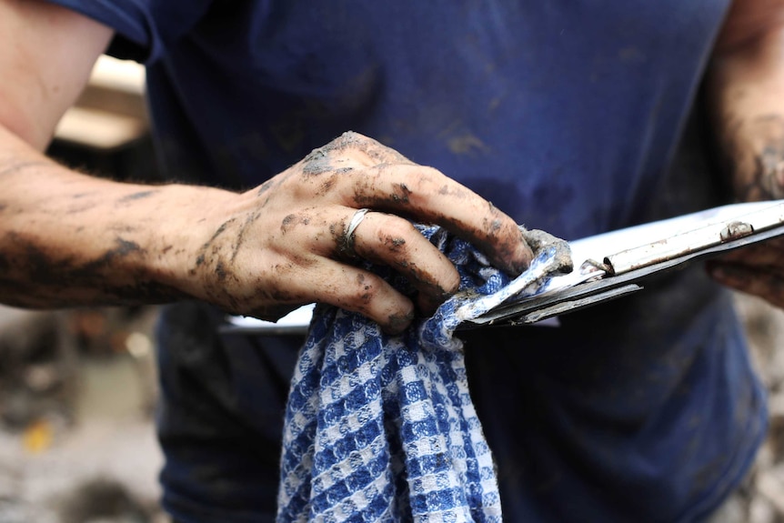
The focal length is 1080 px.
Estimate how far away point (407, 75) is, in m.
0.67
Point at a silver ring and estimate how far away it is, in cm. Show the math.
Position in the image: (352, 231)
Opposite edges: (345, 253), (362, 208)
Apparent span = √((362 - 345)² + (253 - 208)²) = 48 px
Real span ≈ 2.2 cm
Distance from the camera = focal length × real span / apparent span = 1080 × 2.2 / 48 = 49.5 cm
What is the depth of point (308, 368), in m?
0.54
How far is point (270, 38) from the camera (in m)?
0.66
